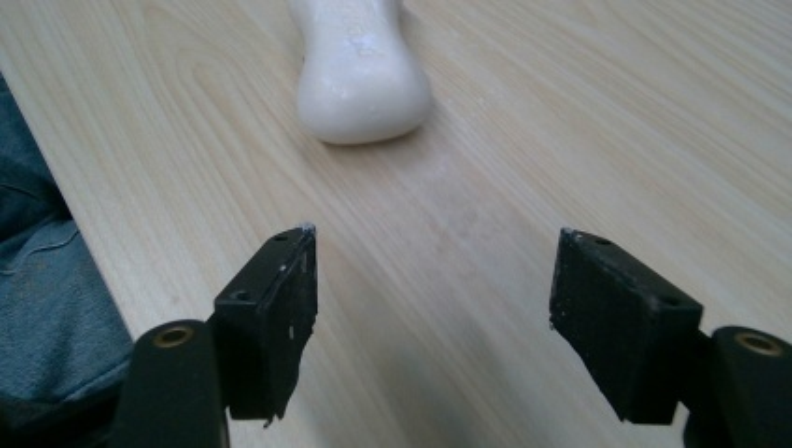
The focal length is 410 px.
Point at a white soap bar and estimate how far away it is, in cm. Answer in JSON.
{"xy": [365, 92], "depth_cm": 13.9}
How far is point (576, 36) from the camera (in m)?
0.193
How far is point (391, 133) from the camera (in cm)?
14.7
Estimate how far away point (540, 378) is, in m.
0.130
